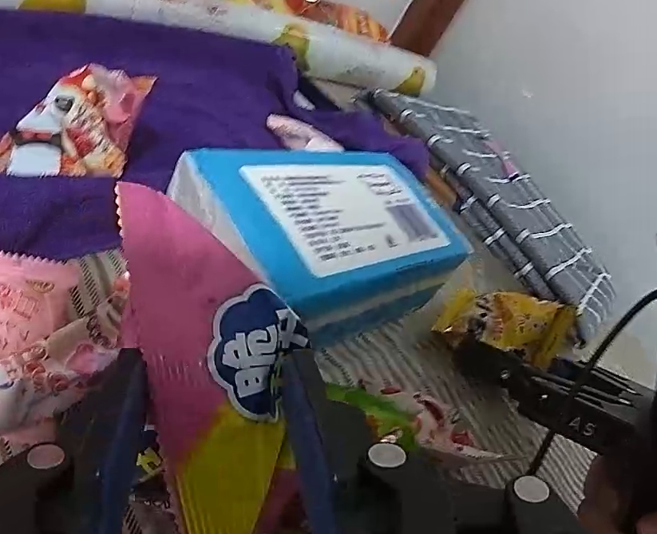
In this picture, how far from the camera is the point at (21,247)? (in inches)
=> 6.8 inches
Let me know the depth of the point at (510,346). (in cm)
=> 28.6 centimetres
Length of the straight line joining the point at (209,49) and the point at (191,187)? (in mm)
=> 254 millimetres
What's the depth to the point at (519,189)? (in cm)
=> 57.7 centimetres
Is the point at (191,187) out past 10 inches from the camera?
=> nope
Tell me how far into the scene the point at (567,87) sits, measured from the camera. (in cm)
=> 65.8 centimetres
